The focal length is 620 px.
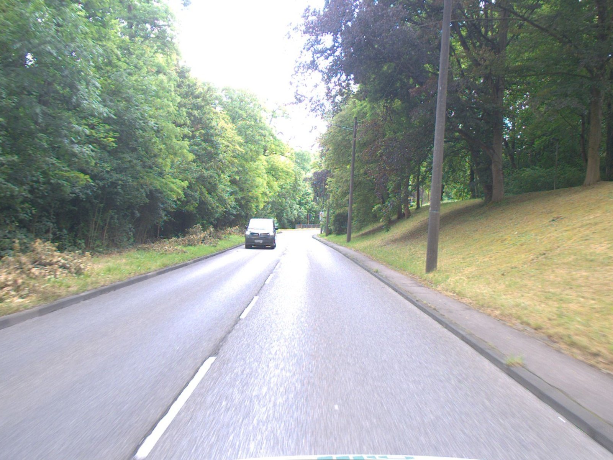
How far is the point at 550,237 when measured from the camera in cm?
1737

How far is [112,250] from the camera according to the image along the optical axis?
2437 centimetres

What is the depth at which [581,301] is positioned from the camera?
978 centimetres

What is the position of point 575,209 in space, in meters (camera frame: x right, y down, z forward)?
(9.41, -0.67, 21.28)

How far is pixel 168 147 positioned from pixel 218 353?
1964cm

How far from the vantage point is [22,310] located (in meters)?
9.95

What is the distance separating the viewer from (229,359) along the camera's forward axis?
704 cm

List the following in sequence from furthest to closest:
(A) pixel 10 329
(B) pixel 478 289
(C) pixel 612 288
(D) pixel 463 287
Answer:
(D) pixel 463 287
(B) pixel 478 289
(C) pixel 612 288
(A) pixel 10 329

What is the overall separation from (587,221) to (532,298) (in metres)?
7.67

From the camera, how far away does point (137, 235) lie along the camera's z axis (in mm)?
29382

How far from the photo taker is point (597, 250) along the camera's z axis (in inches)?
548

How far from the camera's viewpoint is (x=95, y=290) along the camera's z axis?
1317cm

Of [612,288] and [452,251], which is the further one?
[452,251]

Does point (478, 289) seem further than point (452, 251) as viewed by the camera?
No

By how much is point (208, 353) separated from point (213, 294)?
20.8 ft

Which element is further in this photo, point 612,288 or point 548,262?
point 548,262

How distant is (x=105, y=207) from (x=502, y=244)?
1471 cm

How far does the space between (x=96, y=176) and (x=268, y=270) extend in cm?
702

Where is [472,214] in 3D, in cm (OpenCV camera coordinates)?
(923, -79, 3393)

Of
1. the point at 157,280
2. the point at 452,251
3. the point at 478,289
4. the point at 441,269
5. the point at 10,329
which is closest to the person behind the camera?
the point at 10,329

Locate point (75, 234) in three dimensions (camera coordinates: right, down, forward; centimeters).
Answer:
(-856, 16, 2334)

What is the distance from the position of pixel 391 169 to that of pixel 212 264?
15.0m

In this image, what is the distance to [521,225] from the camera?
73.7ft
